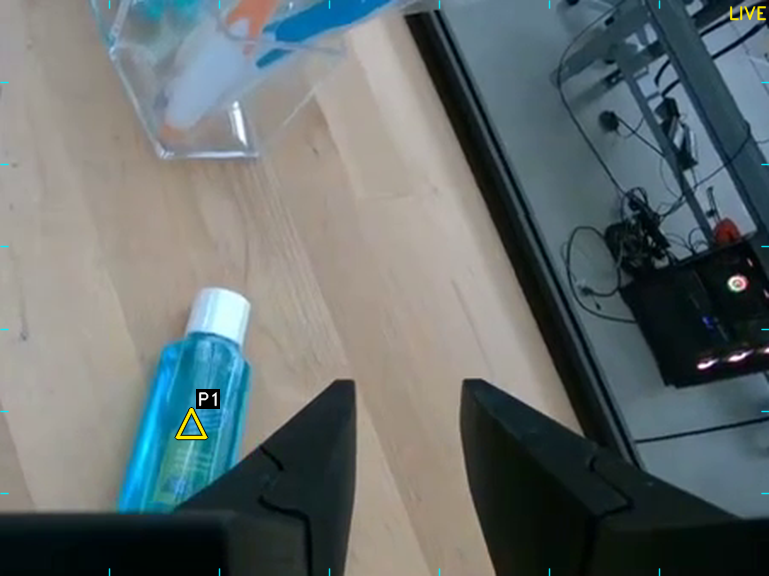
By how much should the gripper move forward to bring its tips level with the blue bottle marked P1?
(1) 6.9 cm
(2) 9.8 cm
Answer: 1
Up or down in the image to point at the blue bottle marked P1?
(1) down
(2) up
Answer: 1
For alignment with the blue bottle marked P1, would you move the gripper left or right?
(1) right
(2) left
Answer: 2
